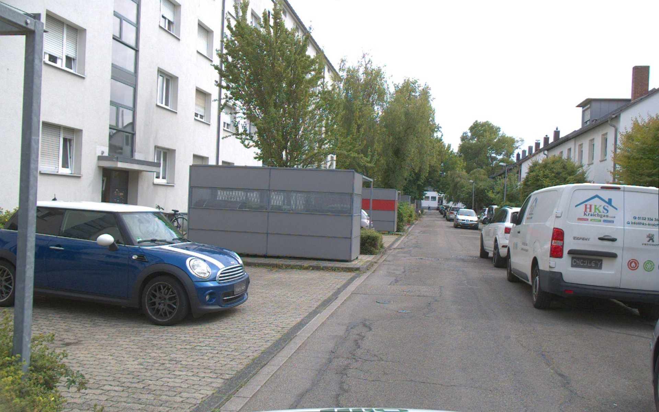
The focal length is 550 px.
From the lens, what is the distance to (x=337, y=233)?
47.0 ft

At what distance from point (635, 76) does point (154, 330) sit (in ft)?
106

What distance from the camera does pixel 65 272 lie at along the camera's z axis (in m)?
7.30

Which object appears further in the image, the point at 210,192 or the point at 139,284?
the point at 210,192

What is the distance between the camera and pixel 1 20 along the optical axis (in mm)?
2571

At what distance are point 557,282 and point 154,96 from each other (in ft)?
54.9

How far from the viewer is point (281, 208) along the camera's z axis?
48.1 feet

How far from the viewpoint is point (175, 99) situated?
73.6 ft

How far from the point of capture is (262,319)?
7350 mm

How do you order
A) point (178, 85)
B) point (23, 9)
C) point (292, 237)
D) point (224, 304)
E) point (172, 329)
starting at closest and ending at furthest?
point (23, 9)
point (172, 329)
point (224, 304)
point (292, 237)
point (178, 85)

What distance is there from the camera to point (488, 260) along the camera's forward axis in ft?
53.5

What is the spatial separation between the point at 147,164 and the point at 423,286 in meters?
12.0

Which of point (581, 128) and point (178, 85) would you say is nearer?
point (178, 85)

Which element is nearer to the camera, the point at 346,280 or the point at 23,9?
the point at 23,9

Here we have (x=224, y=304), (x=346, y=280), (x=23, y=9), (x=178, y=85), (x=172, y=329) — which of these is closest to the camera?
(x=23, y=9)

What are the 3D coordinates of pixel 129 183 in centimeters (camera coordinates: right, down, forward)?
(-729, -65, 1973)

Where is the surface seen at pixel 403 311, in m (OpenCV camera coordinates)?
(0.99, 1.50, 8.02)

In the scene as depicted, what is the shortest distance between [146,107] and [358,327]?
15.5 m

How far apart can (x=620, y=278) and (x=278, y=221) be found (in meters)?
8.80

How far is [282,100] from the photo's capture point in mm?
18489

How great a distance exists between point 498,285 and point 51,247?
7976mm

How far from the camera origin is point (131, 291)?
7.10 meters

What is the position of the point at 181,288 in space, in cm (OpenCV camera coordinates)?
(-191, 102, 693)
